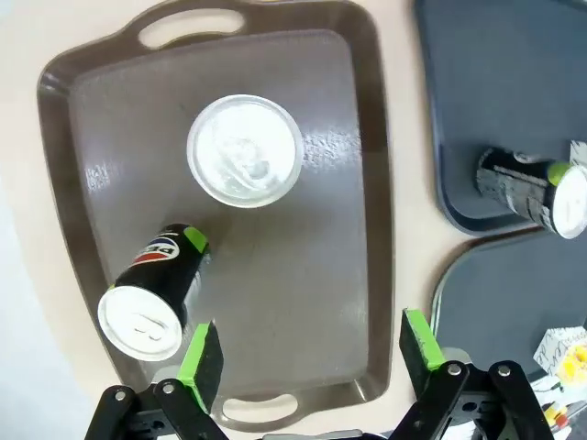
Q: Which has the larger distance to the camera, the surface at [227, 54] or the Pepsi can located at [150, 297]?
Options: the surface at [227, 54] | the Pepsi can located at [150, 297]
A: the surface at [227, 54]
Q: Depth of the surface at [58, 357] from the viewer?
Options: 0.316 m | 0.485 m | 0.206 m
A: 0.316 m
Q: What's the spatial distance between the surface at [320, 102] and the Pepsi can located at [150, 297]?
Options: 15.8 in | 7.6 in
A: 7.6 in
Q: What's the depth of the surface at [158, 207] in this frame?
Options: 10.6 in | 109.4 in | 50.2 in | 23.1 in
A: 10.6 in
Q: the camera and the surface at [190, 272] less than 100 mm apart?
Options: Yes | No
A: No
